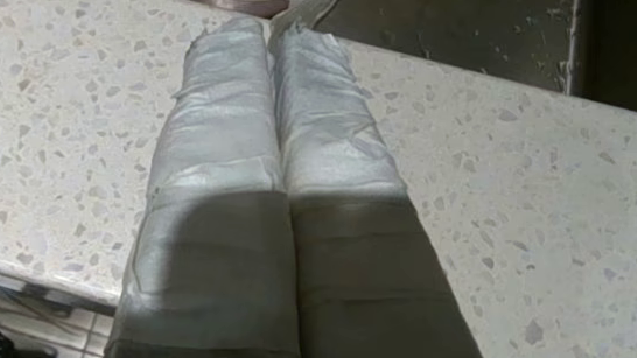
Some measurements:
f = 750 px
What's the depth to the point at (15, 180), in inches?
Its depth is about 8.5 inches.
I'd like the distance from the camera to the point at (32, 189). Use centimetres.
About 21.6 centimetres.
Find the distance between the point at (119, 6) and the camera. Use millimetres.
It's roughly 237 millimetres from the lens.
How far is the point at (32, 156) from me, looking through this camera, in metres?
It's roughly 0.219 metres from the lens.
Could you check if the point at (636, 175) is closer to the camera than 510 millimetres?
yes
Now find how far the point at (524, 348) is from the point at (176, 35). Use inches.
Estimated: 5.4 inches.
